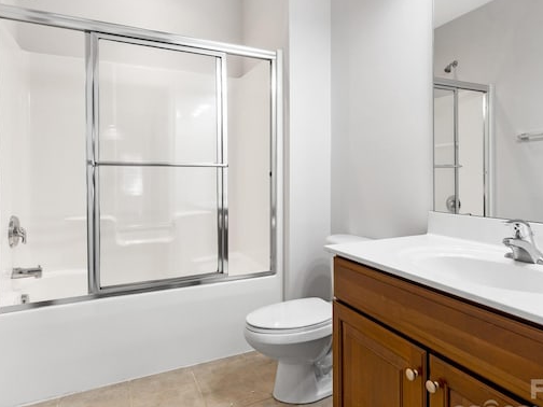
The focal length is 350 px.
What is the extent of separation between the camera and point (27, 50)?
2.51m

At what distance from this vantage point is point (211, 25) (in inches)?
118

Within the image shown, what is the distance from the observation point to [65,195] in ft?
8.80

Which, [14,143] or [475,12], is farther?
[14,143]

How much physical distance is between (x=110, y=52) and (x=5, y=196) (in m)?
1.24

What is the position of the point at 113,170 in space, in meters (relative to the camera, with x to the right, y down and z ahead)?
(-1.13, -0.24, 2.60)

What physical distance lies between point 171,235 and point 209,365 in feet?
3.41

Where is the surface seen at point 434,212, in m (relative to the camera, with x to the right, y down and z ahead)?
(0.76, 0.04, 1.56)

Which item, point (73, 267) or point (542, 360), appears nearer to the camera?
point (542, 360)

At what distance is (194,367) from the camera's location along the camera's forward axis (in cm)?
212

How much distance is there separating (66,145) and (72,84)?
1.52ft

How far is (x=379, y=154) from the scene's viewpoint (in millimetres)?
1862

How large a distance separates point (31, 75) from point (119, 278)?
1576mm

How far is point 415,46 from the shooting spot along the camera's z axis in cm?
160

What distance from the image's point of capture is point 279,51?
2.26m

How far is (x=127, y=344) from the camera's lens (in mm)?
2000

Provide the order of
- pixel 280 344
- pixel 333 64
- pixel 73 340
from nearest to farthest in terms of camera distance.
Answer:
1. pixel 280 344
2. pixel 73 340
3. pixel 333 64

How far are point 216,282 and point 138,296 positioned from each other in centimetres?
43

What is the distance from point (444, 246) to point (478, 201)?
24 centimetres

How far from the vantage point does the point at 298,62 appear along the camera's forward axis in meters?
2.20

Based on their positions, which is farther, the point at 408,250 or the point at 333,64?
the point at 333,64

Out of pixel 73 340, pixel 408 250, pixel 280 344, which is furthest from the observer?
pixel 73 340

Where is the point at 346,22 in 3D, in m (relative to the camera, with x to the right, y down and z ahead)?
(0.47, -1.13, 2.07)
